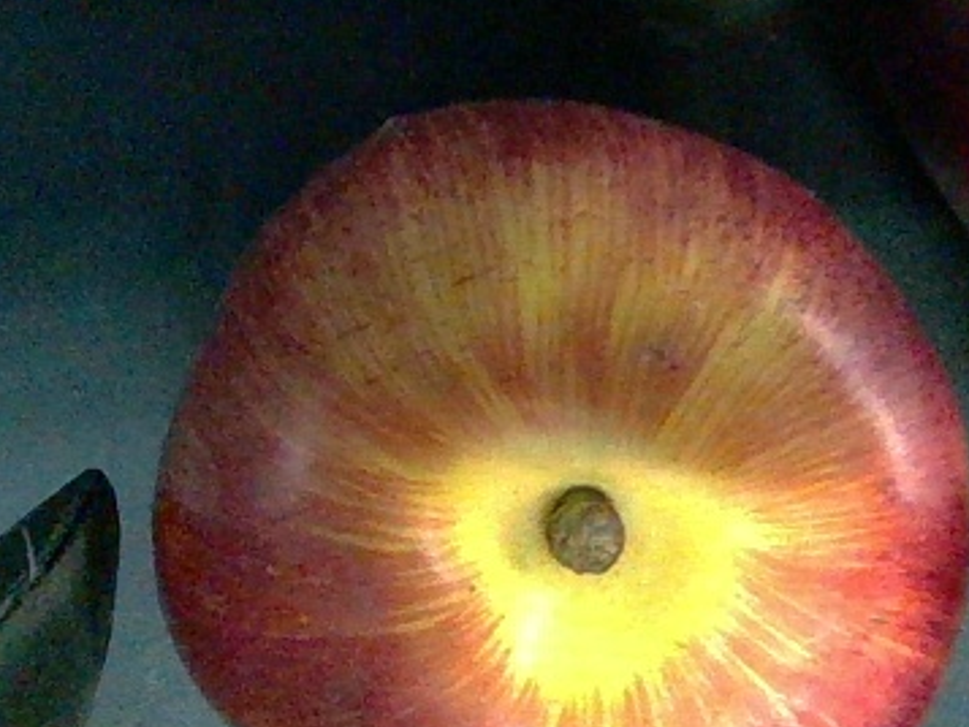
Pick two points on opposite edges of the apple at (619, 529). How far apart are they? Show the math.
Actual size: about 6.9 cm
Opposite edges: (197, 365), (946, 656)
Size in pixels = sqrt((946 - 197)^2 + (656 - 365)^2) = 804 px
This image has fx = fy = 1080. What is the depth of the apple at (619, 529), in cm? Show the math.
Distance = focal length * actual size / size in pixels = 1080 * 6.9 / 804 = 9.3 cm
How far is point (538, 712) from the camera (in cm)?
8.7
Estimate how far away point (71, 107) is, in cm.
13.8
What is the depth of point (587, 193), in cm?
8.8
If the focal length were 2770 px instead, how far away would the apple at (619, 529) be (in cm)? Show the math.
Distance = focal length * actual size / size in pixels = 2770 * 6.9 / 804 = 23.8 cm
